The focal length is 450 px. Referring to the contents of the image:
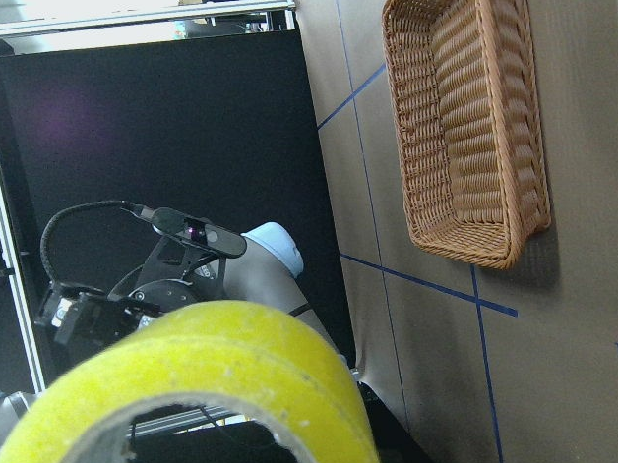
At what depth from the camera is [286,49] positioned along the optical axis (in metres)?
1.407

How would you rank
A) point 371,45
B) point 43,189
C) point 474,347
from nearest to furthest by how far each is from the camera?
point 474,347 < point 371,45 < point 43,189

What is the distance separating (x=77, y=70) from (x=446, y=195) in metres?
1.165

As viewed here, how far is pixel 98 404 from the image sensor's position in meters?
0.108

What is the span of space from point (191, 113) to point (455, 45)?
0.970m

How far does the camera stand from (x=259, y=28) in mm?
1428

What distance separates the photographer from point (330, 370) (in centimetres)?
12.3

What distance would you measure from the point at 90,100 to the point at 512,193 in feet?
4.138

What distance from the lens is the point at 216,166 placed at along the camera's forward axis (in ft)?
4.549

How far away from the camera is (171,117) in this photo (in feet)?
4.460

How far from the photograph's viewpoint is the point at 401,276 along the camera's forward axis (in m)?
0.933

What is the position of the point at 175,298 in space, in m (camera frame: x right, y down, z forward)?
(-0.123, 0.062, 0.421)

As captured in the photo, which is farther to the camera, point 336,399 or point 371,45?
point 371,45

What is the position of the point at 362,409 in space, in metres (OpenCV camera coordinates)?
(0.015, 0.050, 0.128)

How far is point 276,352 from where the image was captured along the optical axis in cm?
11.3

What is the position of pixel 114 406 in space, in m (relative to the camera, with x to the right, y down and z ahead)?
(-0.046, 0.041, 0.108)

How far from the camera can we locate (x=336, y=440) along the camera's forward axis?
0.349 ft

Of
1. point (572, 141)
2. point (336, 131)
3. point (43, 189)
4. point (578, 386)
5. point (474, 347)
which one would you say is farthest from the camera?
point (43, 189)

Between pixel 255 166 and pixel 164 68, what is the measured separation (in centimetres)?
39.0

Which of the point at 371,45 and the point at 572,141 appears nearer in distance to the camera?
the point at 572,141

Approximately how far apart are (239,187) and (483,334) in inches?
36.40

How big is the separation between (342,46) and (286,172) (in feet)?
1.580
